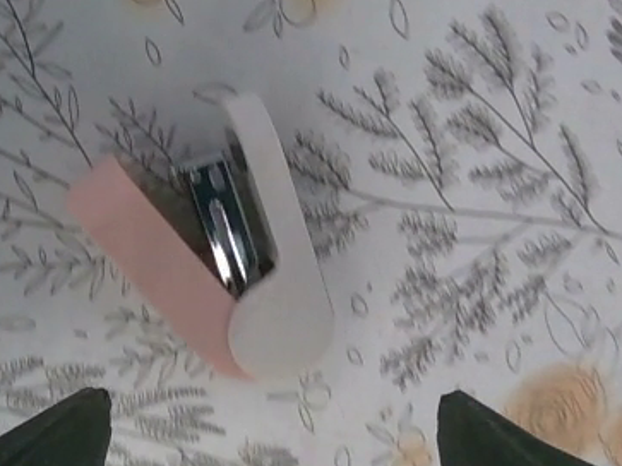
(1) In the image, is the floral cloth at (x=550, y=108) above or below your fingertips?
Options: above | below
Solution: above
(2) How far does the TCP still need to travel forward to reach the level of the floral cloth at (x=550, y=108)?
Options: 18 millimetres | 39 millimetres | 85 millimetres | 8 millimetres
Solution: 85 millimetres
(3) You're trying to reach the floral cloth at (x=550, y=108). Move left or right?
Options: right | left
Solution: right
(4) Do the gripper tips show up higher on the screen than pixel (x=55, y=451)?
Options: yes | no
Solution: yes
